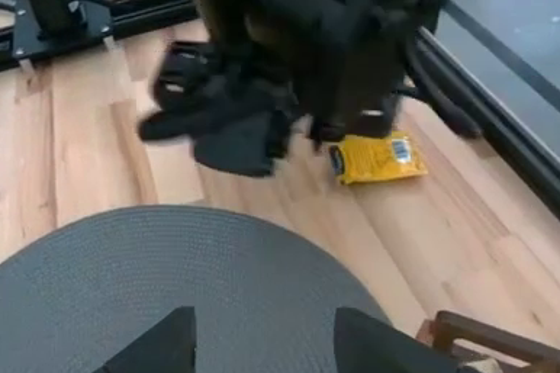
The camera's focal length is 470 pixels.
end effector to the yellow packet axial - 31.1 centimetres
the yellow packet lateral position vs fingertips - Right 11.3 centimetres
